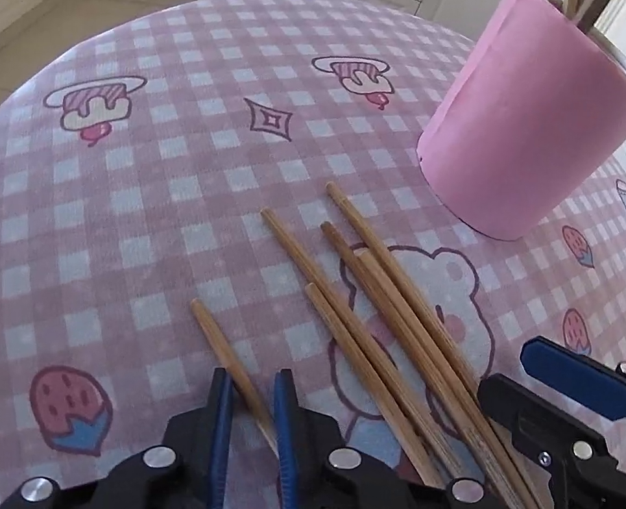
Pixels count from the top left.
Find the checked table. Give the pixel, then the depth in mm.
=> (133, 220), 140 millimetres
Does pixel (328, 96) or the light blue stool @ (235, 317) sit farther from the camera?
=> No light blue stool in this image
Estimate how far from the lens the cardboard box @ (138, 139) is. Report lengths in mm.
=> No cardboard box visible
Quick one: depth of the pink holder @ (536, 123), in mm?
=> 134 millimetres
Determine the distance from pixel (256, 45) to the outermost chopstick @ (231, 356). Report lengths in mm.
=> 187 millimetres
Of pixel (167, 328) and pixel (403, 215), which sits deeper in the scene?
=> Pixel (403, 215)
